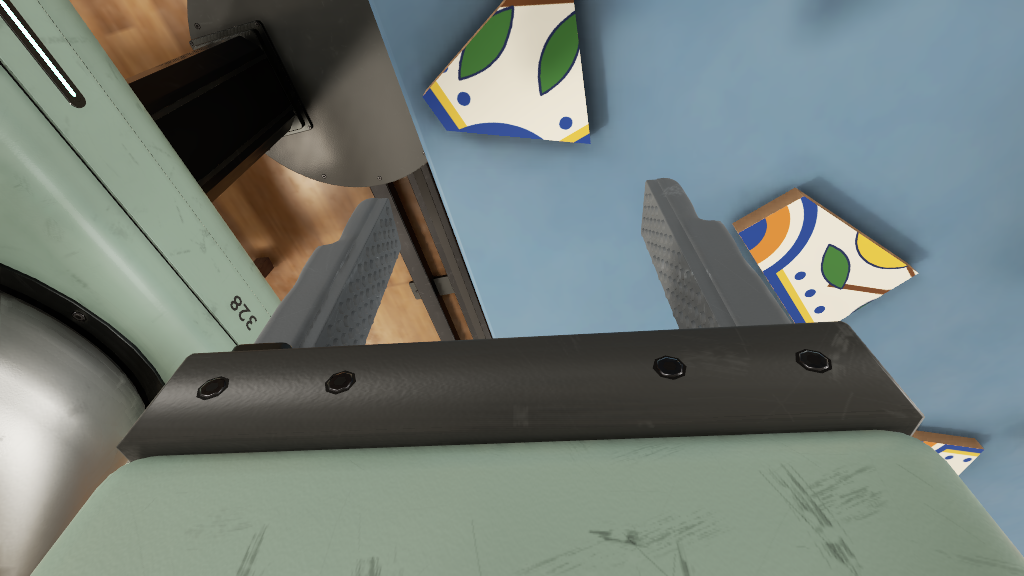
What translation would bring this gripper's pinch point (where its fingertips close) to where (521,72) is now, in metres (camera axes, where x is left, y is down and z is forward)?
(-0.002, -0.060, 0.026)

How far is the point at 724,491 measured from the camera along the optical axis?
54 mm

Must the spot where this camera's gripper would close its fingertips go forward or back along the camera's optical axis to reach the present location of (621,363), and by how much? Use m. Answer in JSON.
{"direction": "back", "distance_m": 0.090}

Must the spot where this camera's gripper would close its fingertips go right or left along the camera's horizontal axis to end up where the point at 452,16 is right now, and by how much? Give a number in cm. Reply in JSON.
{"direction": "left", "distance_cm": 2.5}

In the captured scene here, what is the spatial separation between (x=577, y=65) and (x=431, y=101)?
0.060 m

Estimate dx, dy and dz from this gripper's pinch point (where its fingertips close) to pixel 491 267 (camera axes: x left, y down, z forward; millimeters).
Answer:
(13, 14, 96)

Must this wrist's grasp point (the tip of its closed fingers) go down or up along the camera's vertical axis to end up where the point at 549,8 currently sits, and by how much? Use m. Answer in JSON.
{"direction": "up", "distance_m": 0.077}

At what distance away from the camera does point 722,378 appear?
0.068 m

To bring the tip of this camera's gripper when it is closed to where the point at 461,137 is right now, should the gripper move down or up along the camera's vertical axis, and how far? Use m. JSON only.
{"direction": "up", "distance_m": 0.043}

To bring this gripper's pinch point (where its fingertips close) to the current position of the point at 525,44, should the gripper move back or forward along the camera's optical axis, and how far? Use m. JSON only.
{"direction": "forward", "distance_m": 0.019}

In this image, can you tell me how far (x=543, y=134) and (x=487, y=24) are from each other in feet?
0.155

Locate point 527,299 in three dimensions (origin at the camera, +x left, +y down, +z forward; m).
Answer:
(-0.009, 0.007, 0.272)

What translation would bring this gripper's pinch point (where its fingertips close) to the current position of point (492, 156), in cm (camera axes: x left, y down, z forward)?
(1.1, -3.6, 5.7)

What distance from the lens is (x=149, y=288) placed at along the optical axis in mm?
217

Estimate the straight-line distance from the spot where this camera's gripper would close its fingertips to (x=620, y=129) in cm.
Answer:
8.1

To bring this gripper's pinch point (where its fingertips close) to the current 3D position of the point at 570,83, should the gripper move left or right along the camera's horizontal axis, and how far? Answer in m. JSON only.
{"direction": "right", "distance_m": 0.022}

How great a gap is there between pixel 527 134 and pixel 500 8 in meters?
0.048

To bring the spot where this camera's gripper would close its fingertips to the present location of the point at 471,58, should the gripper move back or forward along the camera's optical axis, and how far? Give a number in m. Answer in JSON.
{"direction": "forward", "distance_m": 0.023}

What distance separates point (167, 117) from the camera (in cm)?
51.6

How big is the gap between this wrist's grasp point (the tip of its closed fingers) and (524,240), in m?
0.085
